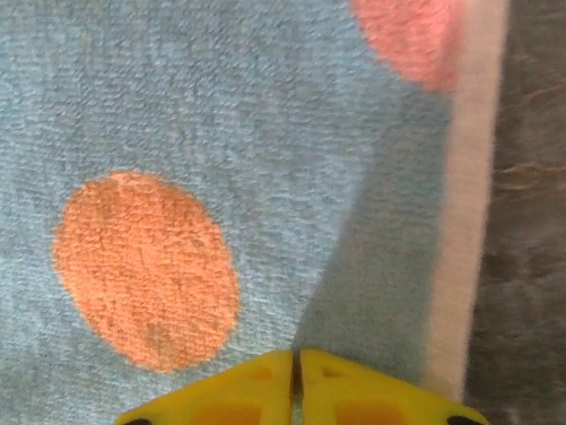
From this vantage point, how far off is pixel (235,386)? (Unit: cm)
7.5cm
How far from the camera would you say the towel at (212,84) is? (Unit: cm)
9.2cm
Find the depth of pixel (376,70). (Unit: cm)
8.2cm
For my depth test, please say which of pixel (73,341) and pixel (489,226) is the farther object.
pixel (73,341)
